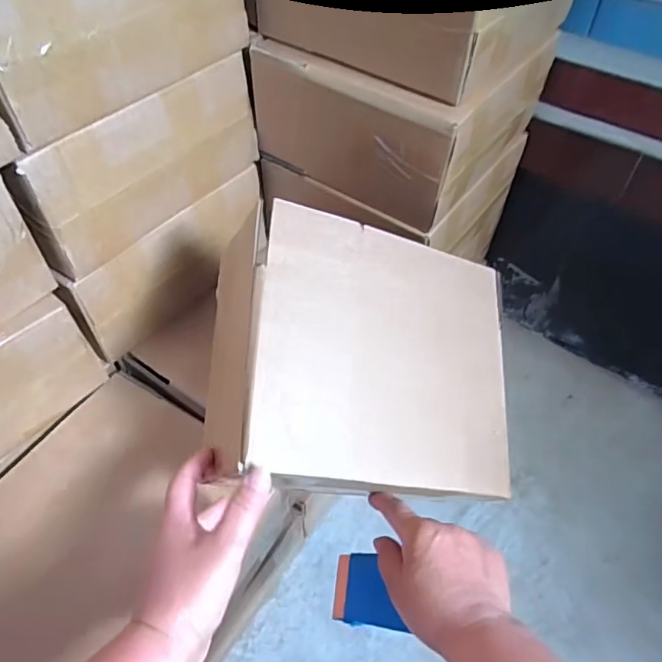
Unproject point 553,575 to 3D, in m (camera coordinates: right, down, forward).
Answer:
(0.296, 0.325, 0.704)

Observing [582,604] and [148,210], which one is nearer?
[148,210]

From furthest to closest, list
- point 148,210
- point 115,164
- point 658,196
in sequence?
point 658,196 → point 148,210 → point 115,164

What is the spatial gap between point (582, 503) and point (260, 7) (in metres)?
0.752

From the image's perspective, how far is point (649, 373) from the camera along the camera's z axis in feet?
3.290

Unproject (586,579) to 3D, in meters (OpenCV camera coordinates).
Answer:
(0.336, 0.327, 0.697)

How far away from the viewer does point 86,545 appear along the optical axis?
1.590 feet

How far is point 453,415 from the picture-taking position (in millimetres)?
483

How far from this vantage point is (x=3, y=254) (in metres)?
0.436

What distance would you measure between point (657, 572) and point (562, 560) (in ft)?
0.397

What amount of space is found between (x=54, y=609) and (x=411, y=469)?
332mm

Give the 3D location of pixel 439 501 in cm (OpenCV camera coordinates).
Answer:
(15.6, 24.5, 76.2)

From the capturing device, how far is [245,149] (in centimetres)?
61.1

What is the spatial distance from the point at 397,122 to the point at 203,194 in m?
0.227

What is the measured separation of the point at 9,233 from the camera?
17.06 inches

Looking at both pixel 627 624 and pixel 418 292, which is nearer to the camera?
pixel 418 292

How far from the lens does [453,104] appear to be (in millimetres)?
479

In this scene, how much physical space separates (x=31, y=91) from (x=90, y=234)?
5.19 inches

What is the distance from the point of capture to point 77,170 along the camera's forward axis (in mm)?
450

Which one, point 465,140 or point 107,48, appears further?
point 465,140

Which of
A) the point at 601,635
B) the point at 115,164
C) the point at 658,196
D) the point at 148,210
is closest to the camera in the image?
the point at 115,164

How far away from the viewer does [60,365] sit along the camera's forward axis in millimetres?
513

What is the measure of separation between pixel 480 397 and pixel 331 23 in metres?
0.391
